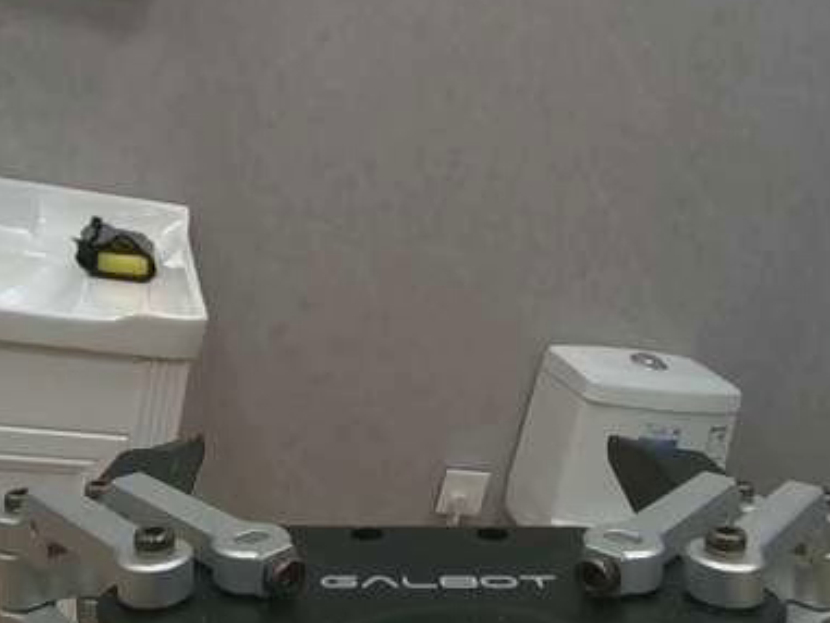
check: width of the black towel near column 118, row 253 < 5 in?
yes
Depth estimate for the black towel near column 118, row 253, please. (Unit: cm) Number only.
111.2
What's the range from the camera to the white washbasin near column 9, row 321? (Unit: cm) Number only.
83.7
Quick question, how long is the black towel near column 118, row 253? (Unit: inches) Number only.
4.6
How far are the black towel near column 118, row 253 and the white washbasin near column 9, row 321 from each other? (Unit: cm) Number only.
28.4
